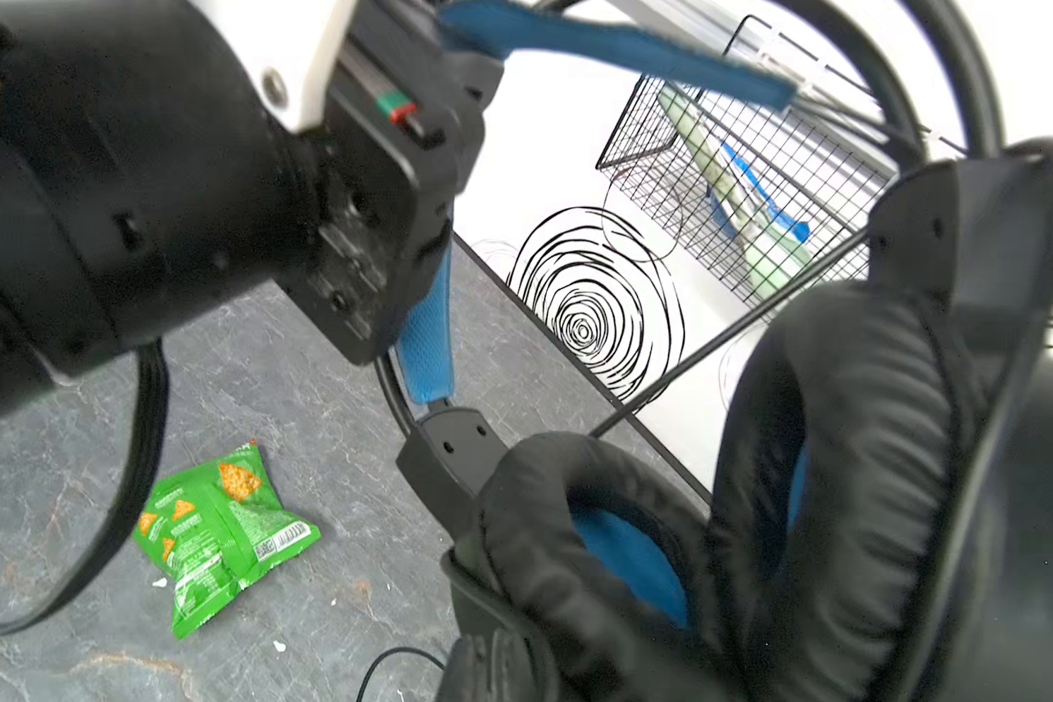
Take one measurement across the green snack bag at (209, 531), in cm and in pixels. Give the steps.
Real size ≈ 12.3 cm
Edge pixels: (170, 477), (249, 585)
Size in the image = sqrt((249 - 170)^2 + (585 - 477)^2) = 134 px
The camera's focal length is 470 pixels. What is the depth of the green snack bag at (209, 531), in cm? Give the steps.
Distance from the camera = focal length * real size / size in the image = 470 * 12.3 / 134 = 43.1 cm
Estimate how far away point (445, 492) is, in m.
0.184
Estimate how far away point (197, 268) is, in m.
0.093
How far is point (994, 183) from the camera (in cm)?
9.3
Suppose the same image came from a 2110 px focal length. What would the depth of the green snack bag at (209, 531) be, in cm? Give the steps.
Distance from the camera = focal length * real size / size in the image = 2110 * 12.3 / 134 = 193.7 cm
